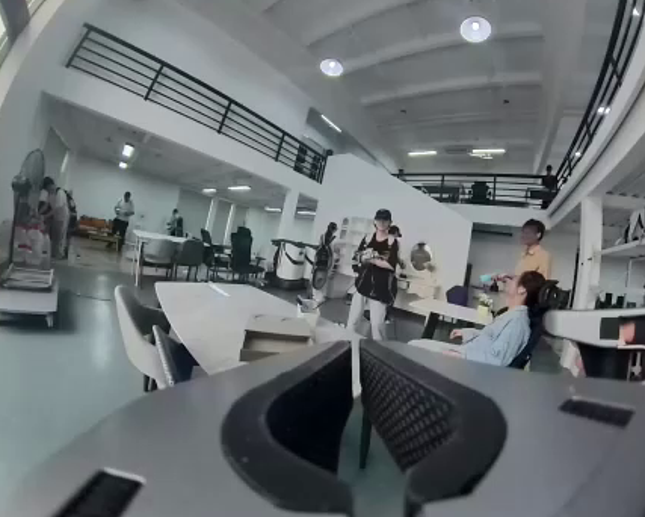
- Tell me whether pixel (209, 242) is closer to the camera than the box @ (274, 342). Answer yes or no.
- no
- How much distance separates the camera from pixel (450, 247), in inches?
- It's about 146.4 in away.
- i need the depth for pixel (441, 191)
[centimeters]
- It's about 515.6 cm away.
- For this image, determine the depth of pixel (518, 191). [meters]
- Depth: 4.365 m.
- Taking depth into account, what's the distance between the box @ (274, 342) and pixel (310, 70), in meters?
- About 6.368 m, straight-line.
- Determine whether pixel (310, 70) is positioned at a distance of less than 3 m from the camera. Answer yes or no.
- no
